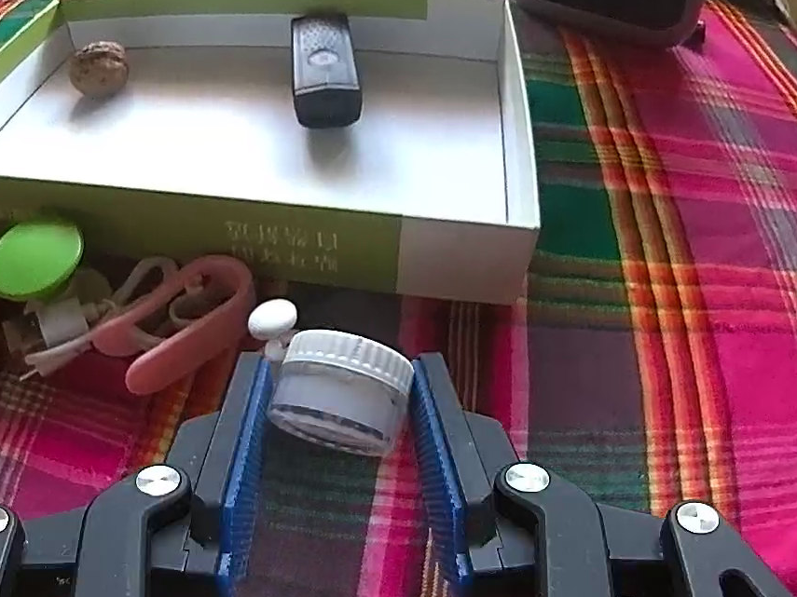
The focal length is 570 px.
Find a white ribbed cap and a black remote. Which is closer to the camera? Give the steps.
White ribbed cap: at (325, 347), depth ≈ 10.9 cm
Black remote: at (325, 74), depth ≈ 22.2 cm
Comparison: 10.9 < 22.2
Answer: white ribbed cap
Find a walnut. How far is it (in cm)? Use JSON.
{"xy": [97, 70], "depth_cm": 24.8}
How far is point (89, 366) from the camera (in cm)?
16.3
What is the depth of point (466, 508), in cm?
7.2
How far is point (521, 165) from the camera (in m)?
0.18
